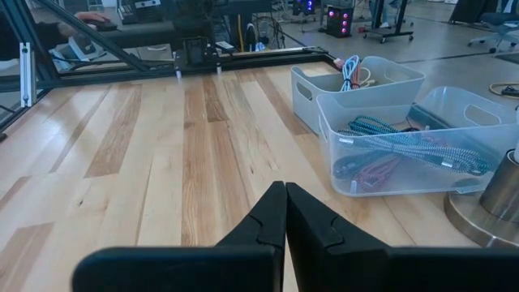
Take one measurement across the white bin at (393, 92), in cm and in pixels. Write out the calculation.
Actual size: about 20.7 cm
Edge pixels: (293, 101), (420, 84)
Size in the image = sqrt((420 - 293)^2 + (101 - 84)^2) = 128 px
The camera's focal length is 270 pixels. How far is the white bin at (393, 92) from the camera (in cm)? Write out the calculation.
Distance = focal length * actual size / size in the image = 270 * 20.7 / 128 = 43.7 cm
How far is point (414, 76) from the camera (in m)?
0.442
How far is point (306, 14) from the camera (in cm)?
464.3
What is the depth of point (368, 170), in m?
0.282
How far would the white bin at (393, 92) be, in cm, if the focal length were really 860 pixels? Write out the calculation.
Distance = focal length * actual size / size in the image = 860 * 20.7 / 128 = 139.1 cm
